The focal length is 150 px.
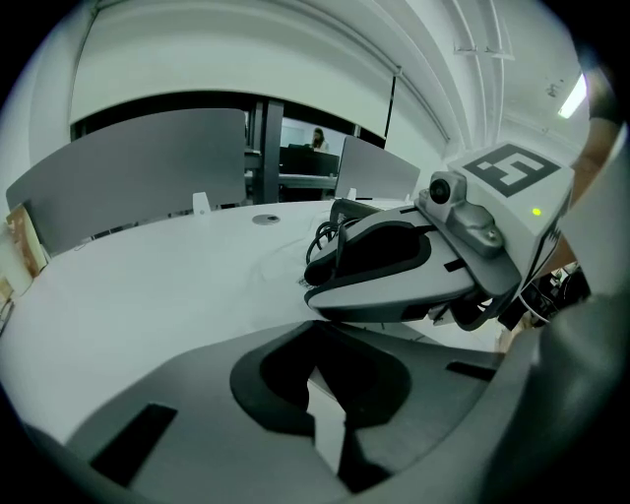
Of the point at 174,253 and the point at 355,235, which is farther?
the point at 174,253

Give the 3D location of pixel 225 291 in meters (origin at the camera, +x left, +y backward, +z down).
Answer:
(0.105, -0.159, 0.051)

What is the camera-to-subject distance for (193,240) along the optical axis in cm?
23.1

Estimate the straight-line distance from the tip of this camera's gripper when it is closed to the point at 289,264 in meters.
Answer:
0.123

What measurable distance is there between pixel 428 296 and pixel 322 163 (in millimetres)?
1332

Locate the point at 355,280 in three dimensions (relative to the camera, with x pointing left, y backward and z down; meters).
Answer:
(-0.026, -0.088, 0.019)

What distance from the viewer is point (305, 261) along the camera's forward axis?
9.12 inches

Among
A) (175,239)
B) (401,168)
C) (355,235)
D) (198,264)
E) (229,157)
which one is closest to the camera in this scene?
(355,235)

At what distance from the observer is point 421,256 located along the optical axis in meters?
0.076

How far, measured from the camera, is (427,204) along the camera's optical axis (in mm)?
96

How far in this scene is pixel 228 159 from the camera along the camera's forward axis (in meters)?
0.299

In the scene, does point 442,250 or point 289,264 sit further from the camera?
point 289,264

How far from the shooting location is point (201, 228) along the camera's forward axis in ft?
0.884

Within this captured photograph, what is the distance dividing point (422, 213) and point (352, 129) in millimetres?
1031

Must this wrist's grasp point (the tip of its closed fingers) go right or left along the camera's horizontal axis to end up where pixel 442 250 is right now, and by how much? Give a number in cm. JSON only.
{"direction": "right", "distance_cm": 7.0}

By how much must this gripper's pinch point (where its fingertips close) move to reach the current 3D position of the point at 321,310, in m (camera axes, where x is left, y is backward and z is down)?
(0.003, 0.022, -0.015)

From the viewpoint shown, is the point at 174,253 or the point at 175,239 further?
the point at 175,239

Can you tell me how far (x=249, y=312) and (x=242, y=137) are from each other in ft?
1.246

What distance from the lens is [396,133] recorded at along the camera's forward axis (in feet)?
3.006

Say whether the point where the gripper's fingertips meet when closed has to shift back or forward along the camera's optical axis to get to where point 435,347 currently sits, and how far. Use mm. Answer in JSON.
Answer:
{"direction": "back", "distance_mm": 58}

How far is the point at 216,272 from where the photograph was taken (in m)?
0.181

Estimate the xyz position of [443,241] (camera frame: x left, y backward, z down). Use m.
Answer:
(-0.083, -0.077, -0.005)

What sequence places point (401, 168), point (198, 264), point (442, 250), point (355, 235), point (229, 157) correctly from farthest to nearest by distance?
point (401, 168), point (229, 157), point (198, 264), point (355, 235), point (442, 250)

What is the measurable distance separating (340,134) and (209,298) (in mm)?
1177

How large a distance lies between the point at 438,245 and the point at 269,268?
0.637 ft

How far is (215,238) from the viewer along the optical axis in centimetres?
24.8

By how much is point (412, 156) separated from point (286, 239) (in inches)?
65.62
